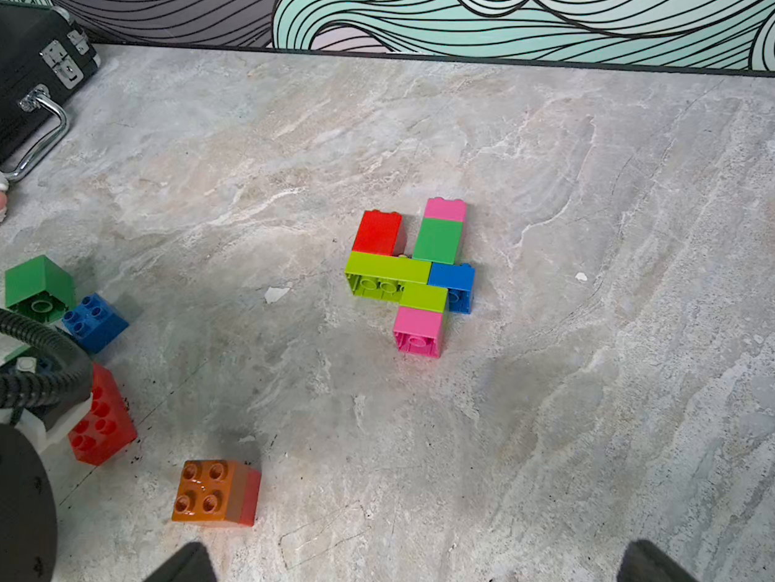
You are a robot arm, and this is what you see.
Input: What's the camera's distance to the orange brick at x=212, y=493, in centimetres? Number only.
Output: 23.9
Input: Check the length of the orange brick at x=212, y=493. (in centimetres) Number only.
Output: 4.6
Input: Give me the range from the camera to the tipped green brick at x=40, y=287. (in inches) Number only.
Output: 13.3
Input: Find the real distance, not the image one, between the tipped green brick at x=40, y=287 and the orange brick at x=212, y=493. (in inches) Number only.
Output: 9.5
